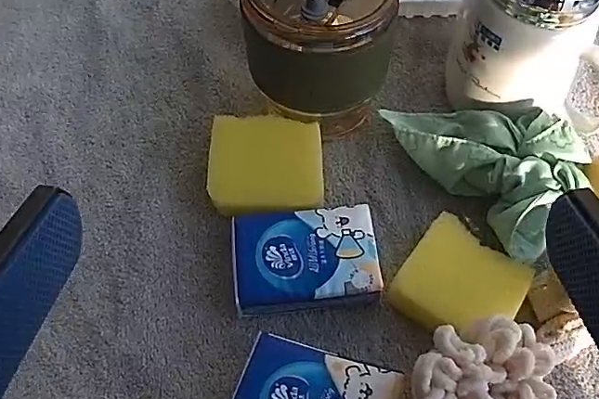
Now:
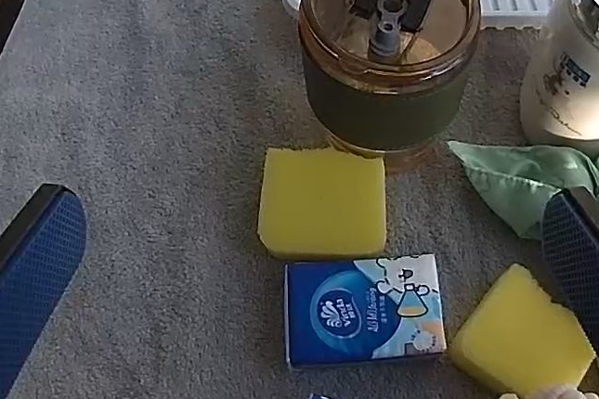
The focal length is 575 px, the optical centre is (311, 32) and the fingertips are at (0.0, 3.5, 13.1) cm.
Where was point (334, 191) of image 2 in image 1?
[275, 151]
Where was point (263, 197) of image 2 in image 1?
[210, 159]
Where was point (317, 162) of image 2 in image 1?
[259, 127]
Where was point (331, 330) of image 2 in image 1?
[275, 272]
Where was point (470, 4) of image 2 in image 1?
out of view
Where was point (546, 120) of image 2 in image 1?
[468, 87]
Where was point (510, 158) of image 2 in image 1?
[436, 122]
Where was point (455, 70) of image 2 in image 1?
[378, 31]
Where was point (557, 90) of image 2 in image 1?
[475, 57]
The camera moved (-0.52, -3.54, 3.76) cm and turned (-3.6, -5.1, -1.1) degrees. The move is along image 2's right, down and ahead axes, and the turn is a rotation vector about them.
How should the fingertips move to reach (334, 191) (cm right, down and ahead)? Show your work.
Same point in image 1: (275, 151)
Lens distortion: small
With the camera's turn undone = (275, 151) rotated by (3.6, 5.1, 1.1) degrees = (324, 113)
Parallax in y = 113 − 191 = -78 px
Pixels from centre = 113 − 32 = 81 px
Depth = (focal length × move down − pixels from centre × move ahead) / parallax = (575 × (-3.54) − 81 × 3.76) / (-78) = (-2035.5 − 304.56) / (-78) = -2340.06 / (-78) = 30.0 cm
Right of the camera ≈ 1.3 cm
Down from the camera ≈ 8.5 cm
From the fingertips = (right, down, depth) − fingertips = (1.3, 8.5, 30.0) − (0.0, 3.5, 13.1) = (1.3, 5.0, 16.9) cm
Between the fingers? no
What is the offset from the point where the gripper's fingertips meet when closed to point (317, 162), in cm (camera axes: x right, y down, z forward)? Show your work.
Same point in image 1: (259, 127)
Lens distortion: small
With the camera's turn undone = (259, 127) rotated by (3.6, 5.1, 1.1) degrees = (309, 89)
Parallax in y = 89 − 162 = -73 px
Pixels from centre = 89 − 32 = 57 px
Depth = (focal length × move down − pixels from centre × move ahead) / parallax = (575 × (-3.54) − 57 × 3.76) / (-73) = (-2035.5 − 214.32) / (-73) = -2249.82 / (-73) = 30.8 cm
Right of the camera = (x − centre x) × depth / focal length = (317 − 311) × 30.8 / 575 = 0.3 cm
Down from the camera = (y − centre y) × depth / focal length = (162 − 32) × 30.8 / 575 = 7.0 cm
From the fingertips = (right, down, depth) − fingertips = (0.3, 7.0, 30.8) − (0.0, 3.5, 13.1) = (0.3, 3.5, 17.7) cm
Between the fingers? no
